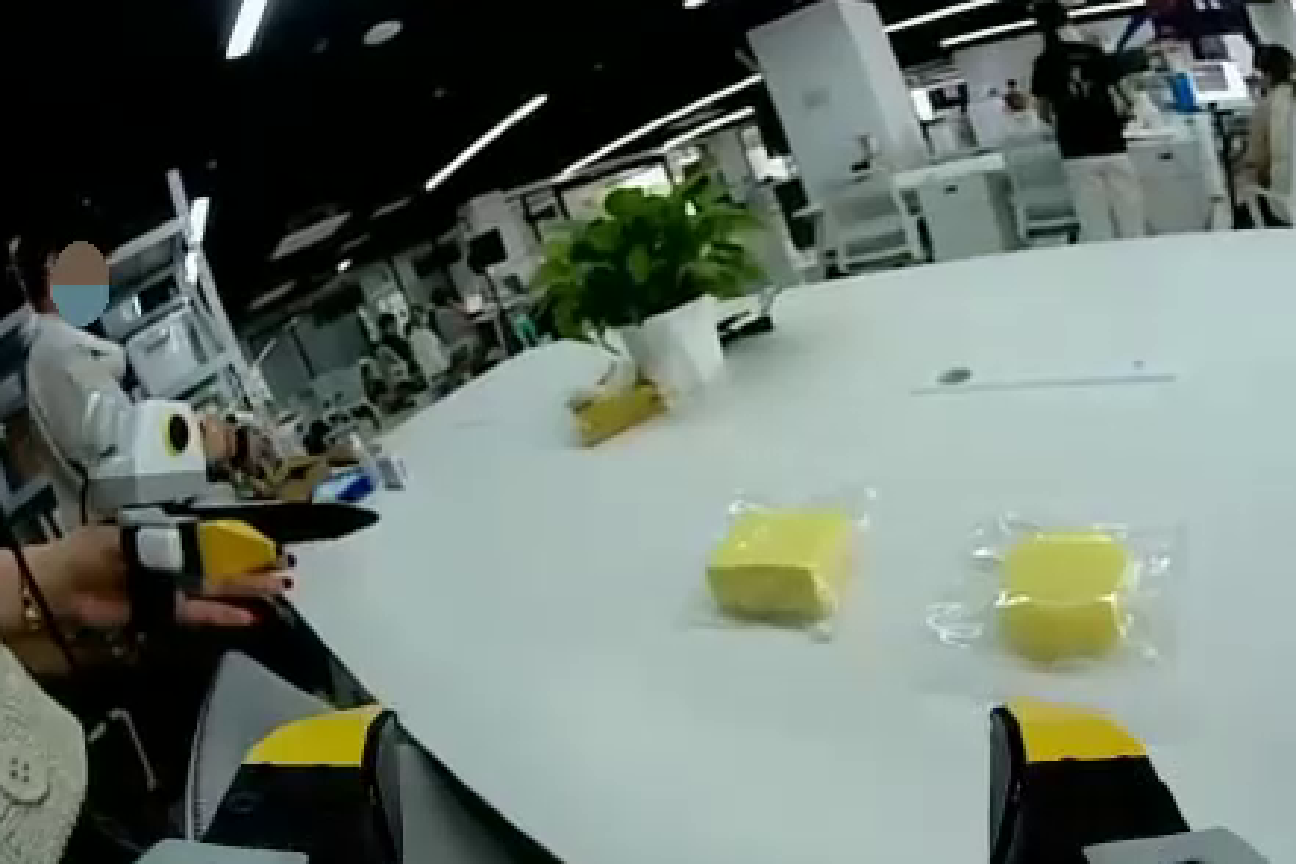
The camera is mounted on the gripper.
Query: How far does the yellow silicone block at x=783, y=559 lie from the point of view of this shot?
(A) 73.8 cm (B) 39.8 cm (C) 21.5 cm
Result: B
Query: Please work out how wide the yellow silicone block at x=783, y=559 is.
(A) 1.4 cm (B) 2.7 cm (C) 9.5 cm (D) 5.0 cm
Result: C
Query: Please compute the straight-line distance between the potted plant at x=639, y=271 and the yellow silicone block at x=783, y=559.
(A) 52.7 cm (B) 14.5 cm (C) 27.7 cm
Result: A
